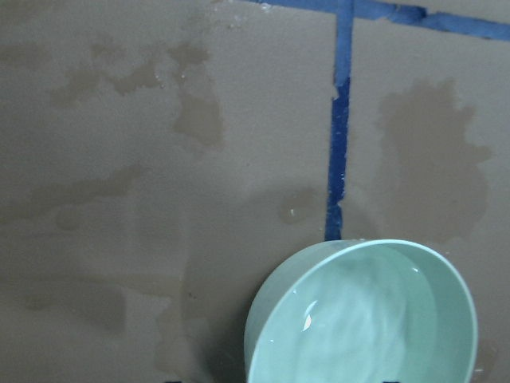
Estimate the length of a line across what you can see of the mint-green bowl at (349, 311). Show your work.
True span: about 11.2 cm
Edge pixels: (249, 311), (474, 311)
Apparent span = 474 - 249 = 225 px
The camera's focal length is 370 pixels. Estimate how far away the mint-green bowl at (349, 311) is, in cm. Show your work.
Depth = focal length * true span / apparent span = 370 * 11.2 / 225 = 18.4 cm
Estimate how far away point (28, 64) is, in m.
0.149
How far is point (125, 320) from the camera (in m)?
0.174
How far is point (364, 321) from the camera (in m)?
0.205
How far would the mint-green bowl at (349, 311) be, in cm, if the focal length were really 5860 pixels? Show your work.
Depth = focal length * true span / apparent span = 5860 * 11.2 / 225 = 291.7 cm
